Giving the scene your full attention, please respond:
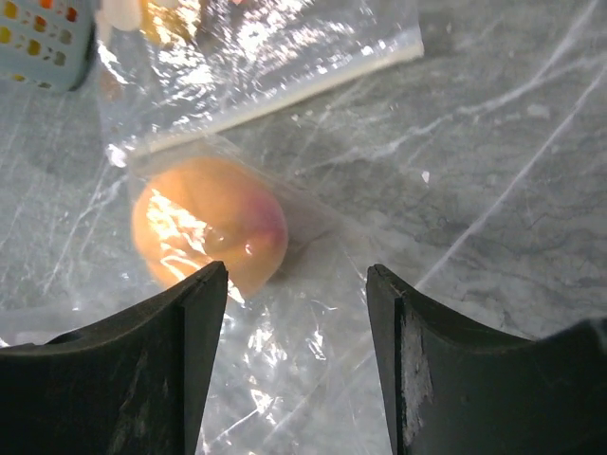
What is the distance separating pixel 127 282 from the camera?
31.7cm

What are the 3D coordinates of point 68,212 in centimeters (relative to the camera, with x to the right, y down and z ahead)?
(-25.4, -1.3, 38.8)

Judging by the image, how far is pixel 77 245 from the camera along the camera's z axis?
1.221 ft

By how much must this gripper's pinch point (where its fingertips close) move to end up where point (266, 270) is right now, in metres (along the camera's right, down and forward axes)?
(-0.019, 0.006, 0.040)

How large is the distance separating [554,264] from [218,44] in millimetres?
232

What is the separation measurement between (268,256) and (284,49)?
125 mm

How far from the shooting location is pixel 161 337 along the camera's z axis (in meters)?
0.083

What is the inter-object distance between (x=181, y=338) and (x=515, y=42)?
0.602 ft

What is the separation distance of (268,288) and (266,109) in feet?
0.372

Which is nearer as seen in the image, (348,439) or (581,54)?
(581,54)

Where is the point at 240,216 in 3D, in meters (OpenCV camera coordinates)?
(-0.033, -0.004, 0.177)

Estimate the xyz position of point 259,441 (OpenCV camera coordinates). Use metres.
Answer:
(-0.031, 0.132, 0.225)

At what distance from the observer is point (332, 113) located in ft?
0.715

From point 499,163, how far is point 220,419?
22.6cm

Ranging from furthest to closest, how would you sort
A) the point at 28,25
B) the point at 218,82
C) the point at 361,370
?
the point at 28,25 > the point at 218,82 > the point at 361,370

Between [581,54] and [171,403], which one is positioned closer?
[171,403]

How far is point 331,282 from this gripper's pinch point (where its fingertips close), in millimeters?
62

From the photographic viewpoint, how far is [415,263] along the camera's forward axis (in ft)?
0.601

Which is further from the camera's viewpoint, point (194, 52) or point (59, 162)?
point (59, 162)

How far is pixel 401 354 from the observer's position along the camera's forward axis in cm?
9.1

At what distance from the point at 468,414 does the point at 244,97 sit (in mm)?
230

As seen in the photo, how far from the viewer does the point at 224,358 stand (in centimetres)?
24.7

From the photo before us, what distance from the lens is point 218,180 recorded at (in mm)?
181

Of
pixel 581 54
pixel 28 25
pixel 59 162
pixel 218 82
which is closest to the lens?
pixel 581 54

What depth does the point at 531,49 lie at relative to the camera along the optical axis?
0.163 m

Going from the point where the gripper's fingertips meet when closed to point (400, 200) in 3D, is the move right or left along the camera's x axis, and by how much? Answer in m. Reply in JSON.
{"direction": "right", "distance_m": 0.049}

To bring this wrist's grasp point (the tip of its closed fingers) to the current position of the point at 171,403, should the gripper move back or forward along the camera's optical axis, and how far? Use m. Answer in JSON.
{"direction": "back", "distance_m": 0.061}
